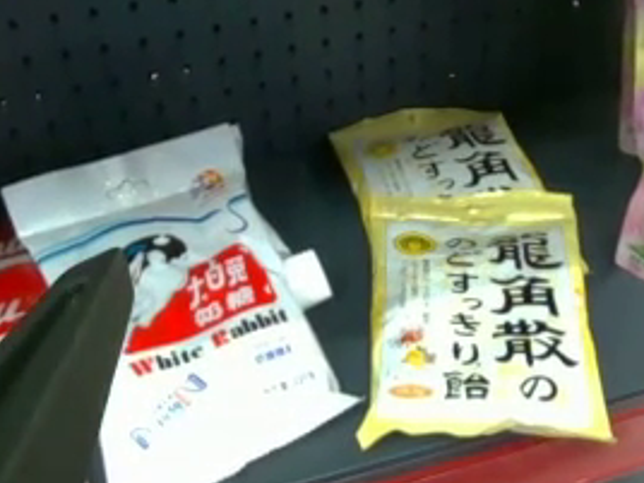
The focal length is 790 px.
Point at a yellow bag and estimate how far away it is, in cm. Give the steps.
Pixel: (486, 371)
Edges: (373, 323), (585, 314)
Span in the image = sqrt((585 - 373)**2 + (323 - 314)**2) = 212 px
Physical span ~ 12.2 cm
Distance from the camera = focal length * physical span / span in the image = 790 * 12.2 / 212 = 45.5 cm
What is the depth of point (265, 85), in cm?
55.9
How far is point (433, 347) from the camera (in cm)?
43.7
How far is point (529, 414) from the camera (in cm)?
41.2
